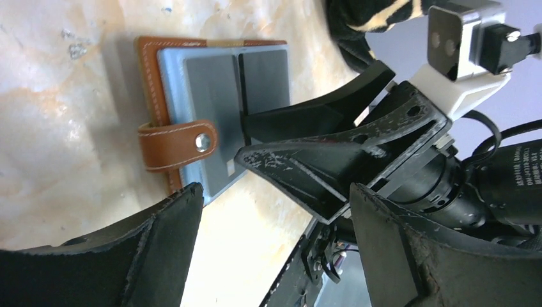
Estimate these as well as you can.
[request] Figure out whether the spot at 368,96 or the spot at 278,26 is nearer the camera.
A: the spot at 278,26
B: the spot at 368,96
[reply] B: the spot at 368,96
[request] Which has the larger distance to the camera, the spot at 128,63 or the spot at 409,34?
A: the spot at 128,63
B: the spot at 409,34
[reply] B: the spot at 409,34
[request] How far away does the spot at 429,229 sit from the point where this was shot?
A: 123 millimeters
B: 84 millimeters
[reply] B: 84 millimeters
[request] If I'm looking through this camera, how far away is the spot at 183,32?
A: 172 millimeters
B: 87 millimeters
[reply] A: 172 millimeters
